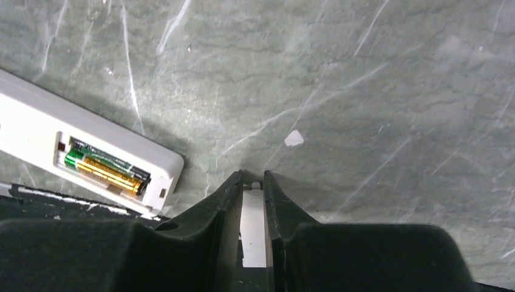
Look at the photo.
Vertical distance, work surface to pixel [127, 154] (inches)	0.8
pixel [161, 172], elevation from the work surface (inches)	0.8
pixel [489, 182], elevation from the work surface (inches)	0.0
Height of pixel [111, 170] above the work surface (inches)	0.6
